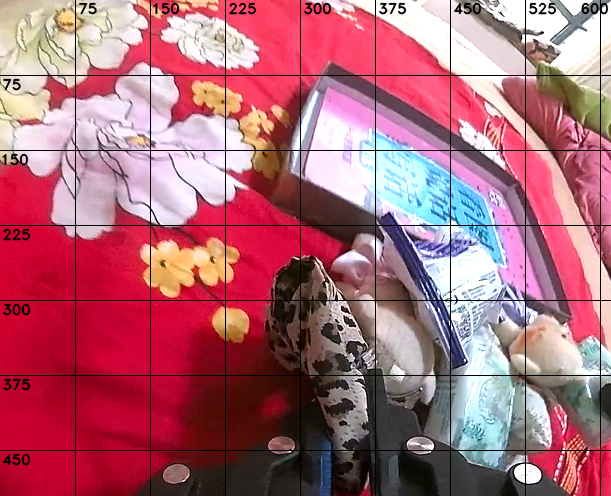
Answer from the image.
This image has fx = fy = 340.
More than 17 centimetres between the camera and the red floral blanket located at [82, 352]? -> Nope.
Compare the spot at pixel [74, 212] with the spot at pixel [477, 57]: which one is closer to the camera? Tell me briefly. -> The spot at pixel [74, 212] is nearer the lens.
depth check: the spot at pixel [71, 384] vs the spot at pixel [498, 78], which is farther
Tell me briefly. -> That would be the spot at pixel [498, 78].
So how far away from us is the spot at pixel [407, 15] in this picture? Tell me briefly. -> Maybe 95.2 centimetres.
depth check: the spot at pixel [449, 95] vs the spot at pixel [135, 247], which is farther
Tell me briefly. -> Farther: the spot at pixel [449, 95]
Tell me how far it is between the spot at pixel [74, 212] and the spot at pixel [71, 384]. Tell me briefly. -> Just about 8.7 centimetres.
